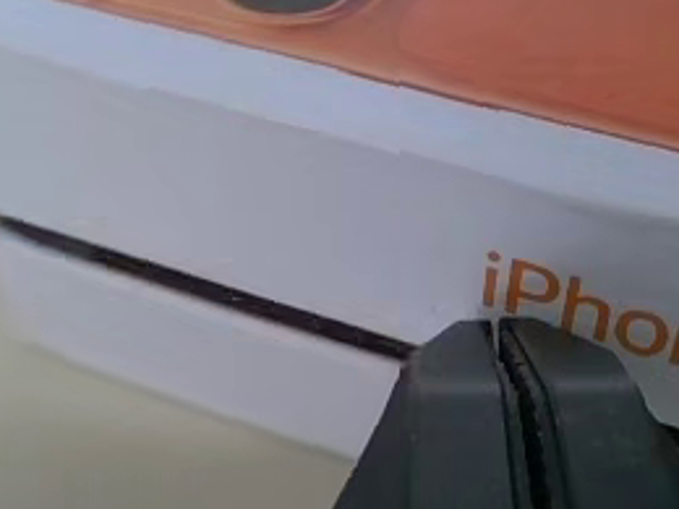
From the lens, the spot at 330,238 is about 4 in away.
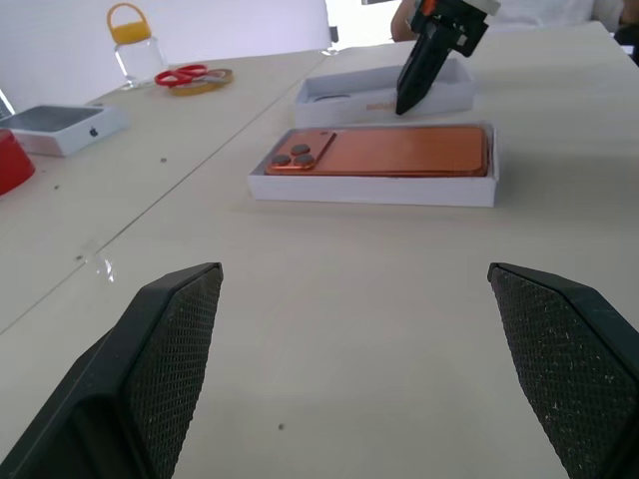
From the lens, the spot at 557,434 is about 3 in away.
